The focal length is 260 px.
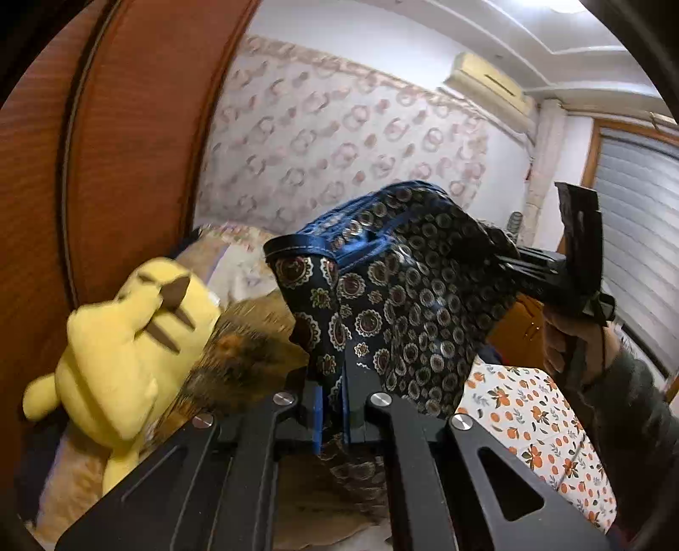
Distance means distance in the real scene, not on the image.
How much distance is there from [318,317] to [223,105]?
2.028 meters

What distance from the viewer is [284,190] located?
5.872 feet

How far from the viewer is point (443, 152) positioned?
168.1cm

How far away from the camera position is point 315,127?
158.5 cm

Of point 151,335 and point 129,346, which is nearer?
point 129,346

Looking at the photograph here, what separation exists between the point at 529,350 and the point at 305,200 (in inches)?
71.53

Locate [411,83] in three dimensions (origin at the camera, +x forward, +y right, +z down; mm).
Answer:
(1423, 583, -1478)

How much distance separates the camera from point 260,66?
1.311 m

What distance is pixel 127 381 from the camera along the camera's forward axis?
0.240 metres

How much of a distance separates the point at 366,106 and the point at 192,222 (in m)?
1.400

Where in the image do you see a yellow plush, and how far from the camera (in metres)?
[122,347], 0.259 metres

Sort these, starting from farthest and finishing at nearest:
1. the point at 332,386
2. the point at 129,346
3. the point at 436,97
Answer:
the point at 436,97
the point at 129,346
the point at 332,386

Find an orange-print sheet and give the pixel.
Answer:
(538,428)

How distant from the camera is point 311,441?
2.63 inches

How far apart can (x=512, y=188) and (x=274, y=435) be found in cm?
253.4

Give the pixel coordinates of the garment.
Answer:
[408, 297]

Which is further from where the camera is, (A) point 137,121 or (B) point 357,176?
(B) point 357,176

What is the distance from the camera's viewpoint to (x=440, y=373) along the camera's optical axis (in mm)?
147

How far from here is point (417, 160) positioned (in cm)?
171.5

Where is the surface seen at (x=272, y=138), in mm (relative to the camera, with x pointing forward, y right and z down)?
(1603, -418, -1034)
